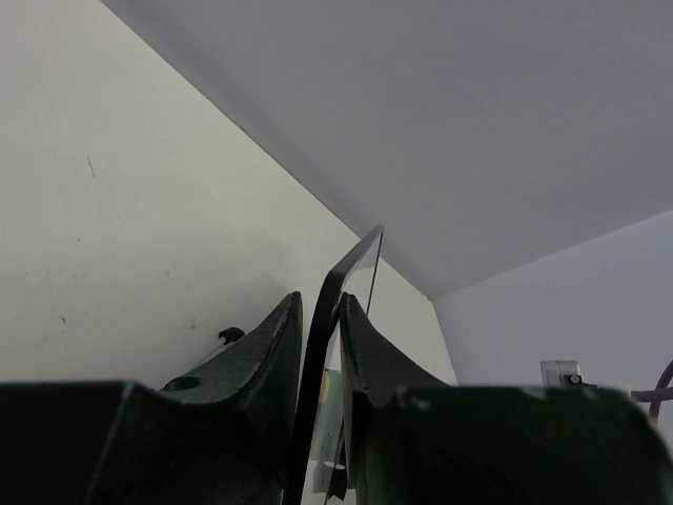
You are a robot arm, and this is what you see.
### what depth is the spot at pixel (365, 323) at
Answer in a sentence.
The z-distance from the camera to the spot at pixel (365, 323) is 11.2 centimetres.

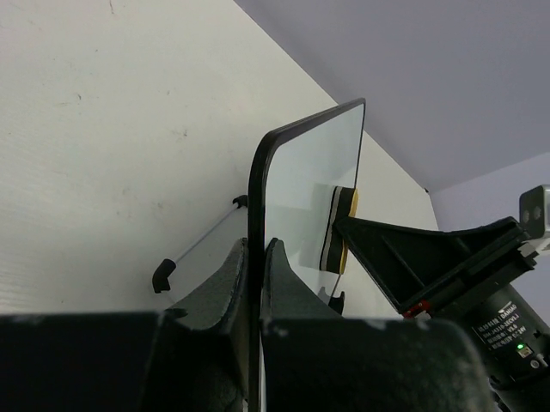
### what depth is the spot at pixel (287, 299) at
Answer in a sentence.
The z-distance from the camera to the spot at pixel (287, 299) is 8.3 centimetres.

